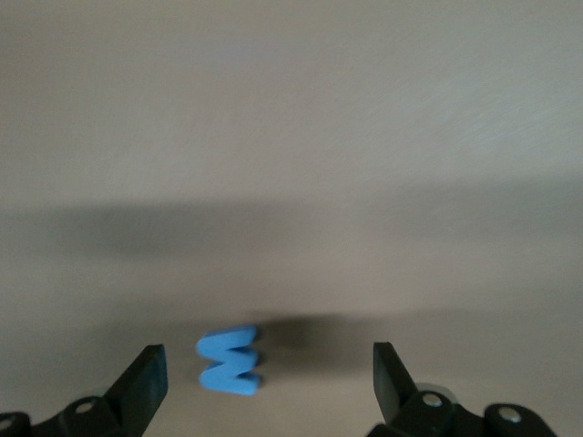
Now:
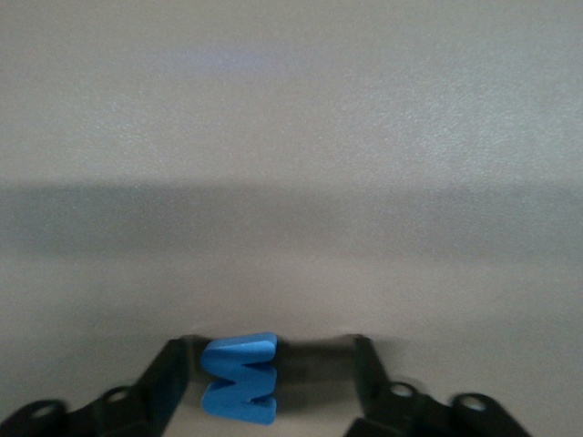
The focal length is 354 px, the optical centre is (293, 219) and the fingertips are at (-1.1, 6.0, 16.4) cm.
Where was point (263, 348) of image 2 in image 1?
[243, 336]
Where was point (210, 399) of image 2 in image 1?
[204, 377]
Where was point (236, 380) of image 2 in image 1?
[224, 360]
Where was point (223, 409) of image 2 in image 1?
[216, 383]
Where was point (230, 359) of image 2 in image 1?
[218, 345]
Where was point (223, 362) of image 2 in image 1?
[212, 348]
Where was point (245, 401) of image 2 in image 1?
[232, 376]
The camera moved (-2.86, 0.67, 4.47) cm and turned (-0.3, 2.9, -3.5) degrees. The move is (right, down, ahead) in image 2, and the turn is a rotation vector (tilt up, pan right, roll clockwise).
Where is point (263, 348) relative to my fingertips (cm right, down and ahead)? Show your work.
Match in image 1: (243, 336)
Lens distortion: small
Corrected for the turn = (243, 336) rotated by (0.3, -2.9, 3.5) degrees = (218, 331)
Parallax in x = 218 − 263 = -45 px
Pixels from centre = 218 − 293 = -75 px
Depth = (focal length × move right − pixels from centre × move ahead) / parallax = (354 × (-2.86) − (-75) × 4.47) / (-45) = (-1012.44 − (-335.25)) / (-45) = -677.19 / (-45) = 15.0 cm
Right of the camera = (x − centre x) × depth / focal length = (263 − 293) × 15.0 / 354 = -1.3 cm
Down from the camera = (y − centre y) × depth / focal length = (348 − 219) × 15.0 / 354 = 5.5 cm
From the fingertips = (right, down, depth) − fingertips = (-1.3, 5.5, 15.0) − (-1.1, 6.0, 16.4) = (-0.2, -0.5, -1.4) cm
Between the fingers? yes
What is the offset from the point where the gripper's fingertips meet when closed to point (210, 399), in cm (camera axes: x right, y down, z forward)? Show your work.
Match in image 1: (204, 377)
Lens distortion: small
Corrected for the turn = (204, 377) rotated by (0.3, -2.9, 3.5) degrees = (175, 371)
Parallax in x = 175 − 210 = -35 px
Pixels from centre = 175 − 293 = -118 px
Depth = (focal length × move right − pixels from centre × move ahead) / parallax = (354 × (-2.86) − (-118) × 4.47) / (-35) = (-1012.44 − (-527.46)) / (-35) = -484.98 / (-35) = 13.9 cm
Right of the camera = (x − centre x) × depth / focal length = (210 − 293) × 13.9 / 354 = -3.3 cm
Down from the camera = (y − centre y) × depth / focal length = (399 − 219) × 13.9 / 354 = 7.1 cm
From the fingertips = (right, down, depth) − fingertips = (-3.3, 7.1, 13.9) − (-1.1, 6.0, 16.4) = (-2.2, 1.1, -2.5) cm
Between the fingers? maybe
